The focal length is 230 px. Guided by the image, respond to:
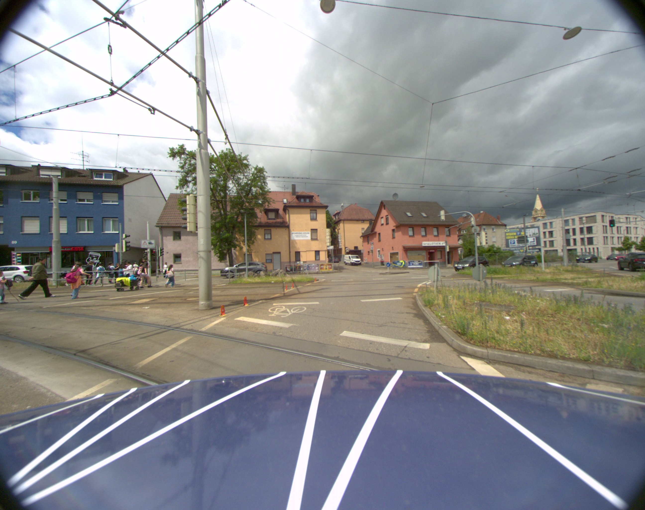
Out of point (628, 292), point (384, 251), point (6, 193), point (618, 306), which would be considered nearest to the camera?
point (618, 306)

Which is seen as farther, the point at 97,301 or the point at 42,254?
the point at 42,254

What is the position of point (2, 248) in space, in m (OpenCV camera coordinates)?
(-35.78, -1.01, 25.20)

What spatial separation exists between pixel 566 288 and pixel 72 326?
19.1 meters

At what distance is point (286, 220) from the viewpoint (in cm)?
2936

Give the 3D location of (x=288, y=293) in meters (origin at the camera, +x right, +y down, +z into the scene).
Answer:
(-1.69, 1.70, 10.68)

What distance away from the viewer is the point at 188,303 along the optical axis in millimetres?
8614

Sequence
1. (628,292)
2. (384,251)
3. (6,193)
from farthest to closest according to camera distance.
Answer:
(384,251), (6,193), (628,292)

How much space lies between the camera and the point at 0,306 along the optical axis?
8.01 metres

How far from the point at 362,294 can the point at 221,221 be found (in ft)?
58.1

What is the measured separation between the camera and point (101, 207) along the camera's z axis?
24182 millimetres

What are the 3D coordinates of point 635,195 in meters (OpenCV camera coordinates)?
(26.29, -5.19, 19.07)

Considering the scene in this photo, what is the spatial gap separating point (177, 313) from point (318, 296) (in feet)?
16.8

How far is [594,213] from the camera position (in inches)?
2777

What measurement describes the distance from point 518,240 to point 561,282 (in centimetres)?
3238

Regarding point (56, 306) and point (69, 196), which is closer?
point (56, 306)

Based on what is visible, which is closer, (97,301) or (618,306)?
(618,306)

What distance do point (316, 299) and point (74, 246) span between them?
2965cm

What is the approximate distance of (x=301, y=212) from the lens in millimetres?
29367

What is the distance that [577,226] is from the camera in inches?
2928

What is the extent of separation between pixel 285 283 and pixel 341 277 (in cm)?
597

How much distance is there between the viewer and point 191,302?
29.1 feet

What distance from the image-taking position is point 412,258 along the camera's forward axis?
33.3 m
